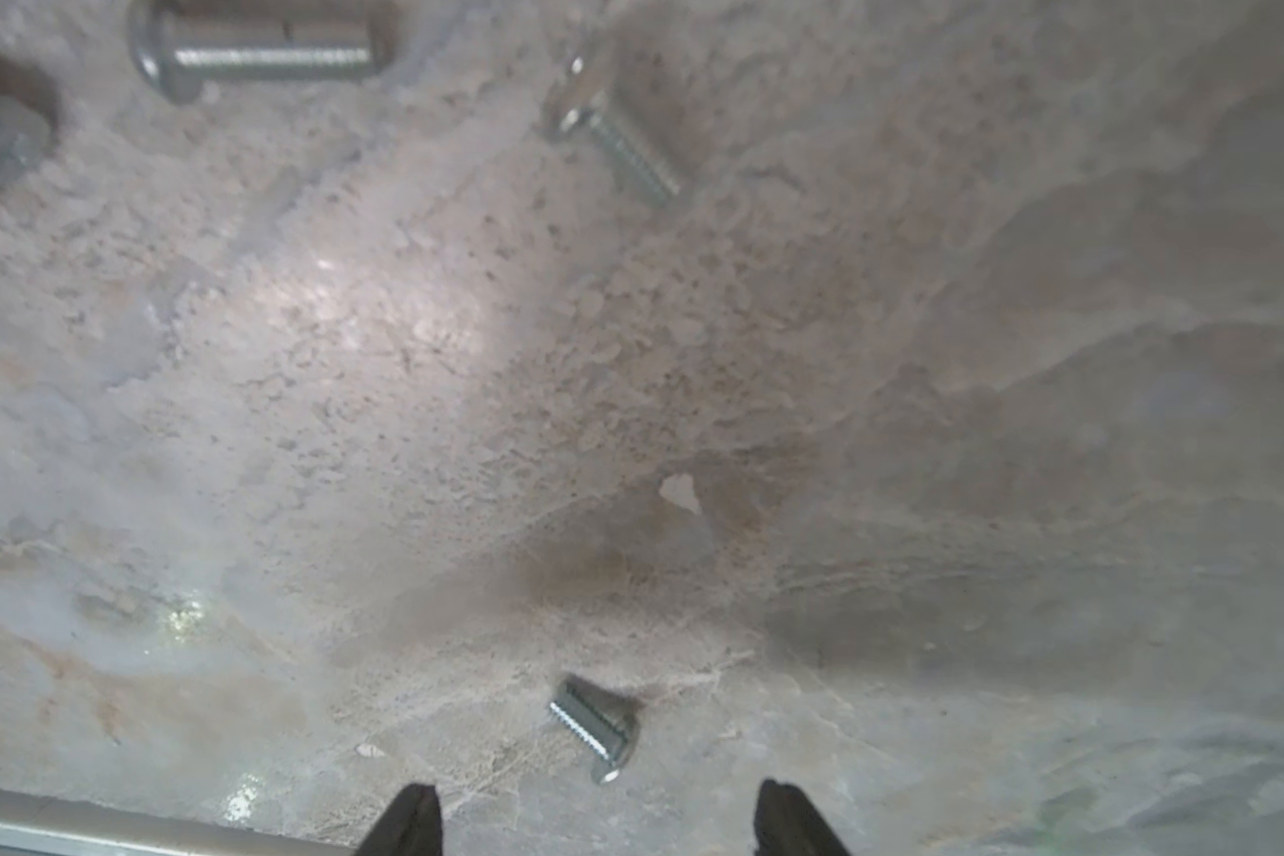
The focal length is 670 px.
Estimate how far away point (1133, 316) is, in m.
0.078
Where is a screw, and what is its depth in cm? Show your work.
Location: (185, 48)
Opposite edges: (128, 40), (374, 73)
Size in pixels = √((374 − 128)² + (73 − 40)²) = 248 px
True size ≈ 2.5 cm
Distance = focal length × true size / size in pixels = 670 × 2.5 / 248 = 6.8 cm
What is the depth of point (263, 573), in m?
0.111
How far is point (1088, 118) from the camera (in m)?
0.068
